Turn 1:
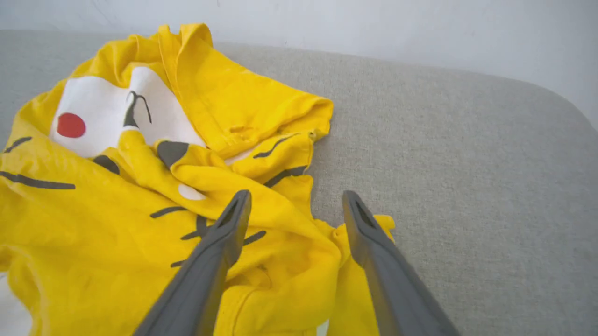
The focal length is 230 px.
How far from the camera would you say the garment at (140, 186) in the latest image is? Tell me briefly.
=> About 151 millimetres.
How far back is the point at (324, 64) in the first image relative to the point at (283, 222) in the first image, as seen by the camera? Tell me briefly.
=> Around 149 millimetres deeper.
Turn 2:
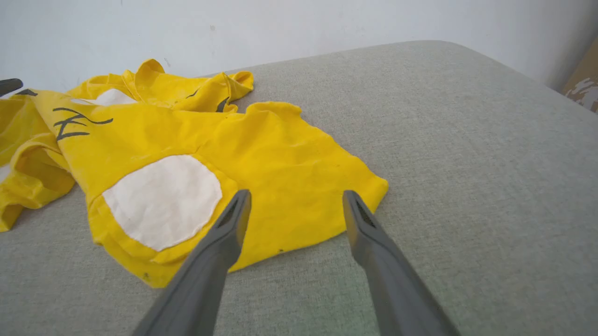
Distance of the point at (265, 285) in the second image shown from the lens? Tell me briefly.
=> Approximately 127 millimetres.
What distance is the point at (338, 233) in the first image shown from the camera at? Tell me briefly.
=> Roughly 158 millimetres from the viewpoint.
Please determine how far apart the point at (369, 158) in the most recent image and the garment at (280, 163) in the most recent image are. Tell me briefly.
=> Approximately 68 millimetres.
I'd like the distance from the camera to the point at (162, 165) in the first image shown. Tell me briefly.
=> Its depth is about 153 millimetres.
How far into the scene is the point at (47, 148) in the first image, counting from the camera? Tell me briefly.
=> Somewhere near 160 millimetres.
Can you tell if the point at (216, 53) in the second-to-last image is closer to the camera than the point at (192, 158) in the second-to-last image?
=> No
